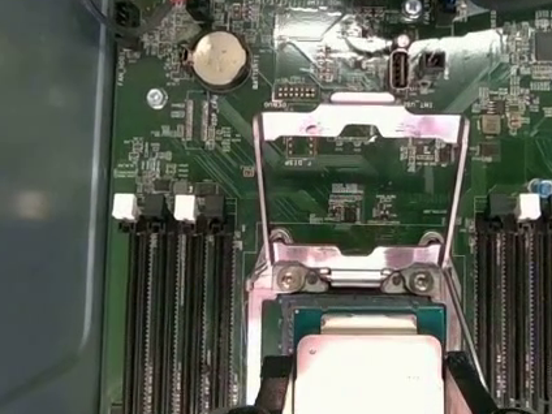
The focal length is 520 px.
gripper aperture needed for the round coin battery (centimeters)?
approx. 2.2 cm
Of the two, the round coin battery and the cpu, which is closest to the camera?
the cpu
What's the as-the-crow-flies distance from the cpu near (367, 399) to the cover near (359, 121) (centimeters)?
approx. 7.9 cm
